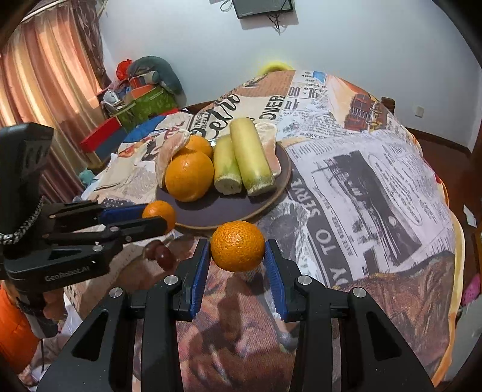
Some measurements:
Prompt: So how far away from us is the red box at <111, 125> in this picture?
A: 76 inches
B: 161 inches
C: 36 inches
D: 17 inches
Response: C

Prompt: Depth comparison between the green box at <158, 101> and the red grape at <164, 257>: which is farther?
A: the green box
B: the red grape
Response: A

